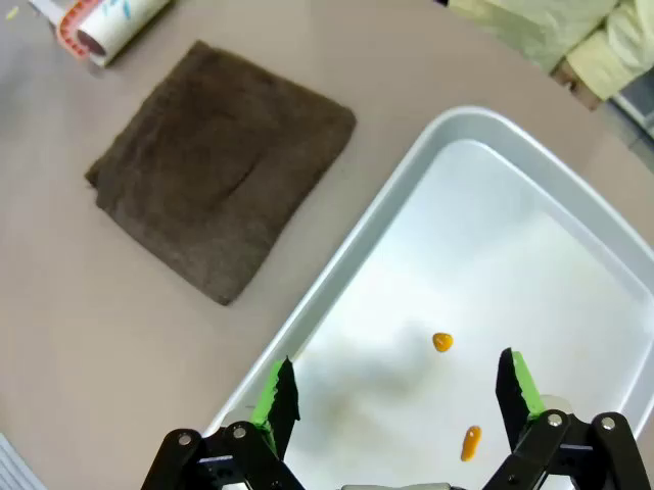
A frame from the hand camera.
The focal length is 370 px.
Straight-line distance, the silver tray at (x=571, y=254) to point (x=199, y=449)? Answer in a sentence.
Taking depth into account, the silver tray at (x=571, y=254) and point (x=199, y=449) are 11.1 in apart.
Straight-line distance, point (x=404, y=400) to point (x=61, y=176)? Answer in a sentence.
Taking depth into account, point (x=404, y=400) and point (x=61, y=176) are 13.1 in apart.
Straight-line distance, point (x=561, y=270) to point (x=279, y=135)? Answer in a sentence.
Taking depth into account, point (x=561, y=270) and point (x=279, y=135) are 9.2 in apart.
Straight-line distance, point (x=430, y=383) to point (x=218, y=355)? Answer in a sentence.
Taking depth into account, point (x=430, y=383) and point (x=218, y=355) are 5.7 in apart.
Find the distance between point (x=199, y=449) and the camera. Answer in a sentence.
Point (x=199, y=449) appears at a camera distance of 3.3 in.
